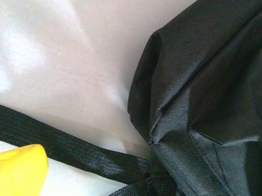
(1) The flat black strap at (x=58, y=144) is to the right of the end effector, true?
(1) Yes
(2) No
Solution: 2
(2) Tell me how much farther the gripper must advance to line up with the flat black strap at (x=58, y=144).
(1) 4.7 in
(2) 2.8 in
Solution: 2
